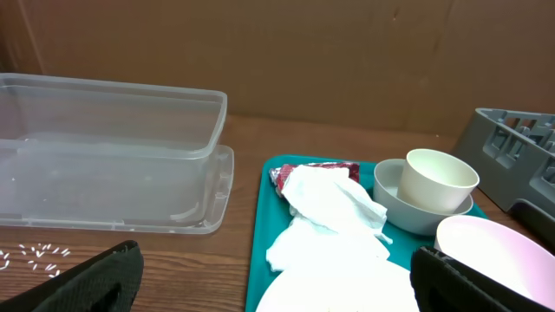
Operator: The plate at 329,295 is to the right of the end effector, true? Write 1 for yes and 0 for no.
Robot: 1
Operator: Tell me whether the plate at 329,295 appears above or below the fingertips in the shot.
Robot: Below
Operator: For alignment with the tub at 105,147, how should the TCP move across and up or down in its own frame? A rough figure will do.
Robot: Left 16 cm, then down 3 cm
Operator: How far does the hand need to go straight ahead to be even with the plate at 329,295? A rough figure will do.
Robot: 10 cm
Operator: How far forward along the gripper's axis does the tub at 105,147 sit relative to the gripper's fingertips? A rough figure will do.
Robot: 16 cm
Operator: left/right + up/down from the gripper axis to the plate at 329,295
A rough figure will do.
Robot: Right 5 cm, then down 16 cm
